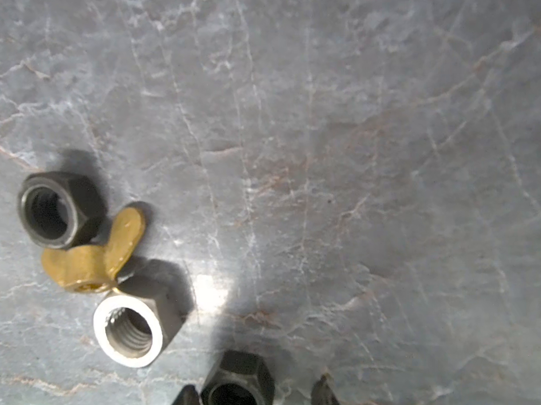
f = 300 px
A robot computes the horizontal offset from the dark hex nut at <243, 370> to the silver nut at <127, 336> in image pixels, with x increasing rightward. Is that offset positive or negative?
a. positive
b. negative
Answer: b
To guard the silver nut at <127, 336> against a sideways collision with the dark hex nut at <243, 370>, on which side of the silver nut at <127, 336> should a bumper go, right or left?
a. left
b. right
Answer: b
